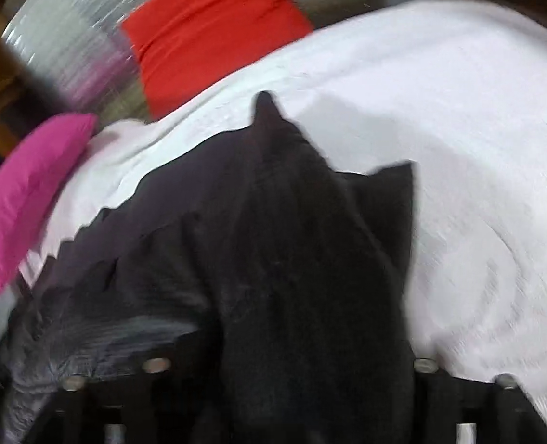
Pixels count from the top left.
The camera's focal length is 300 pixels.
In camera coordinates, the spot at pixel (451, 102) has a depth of 18 centimetres.
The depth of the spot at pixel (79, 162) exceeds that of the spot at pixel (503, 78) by 31 centimetres.
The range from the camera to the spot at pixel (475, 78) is 18 centimetres.
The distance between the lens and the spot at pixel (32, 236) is 46 centimetres.
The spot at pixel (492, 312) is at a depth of 10 centimetres.
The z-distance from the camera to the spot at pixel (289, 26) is 50 centimetres.
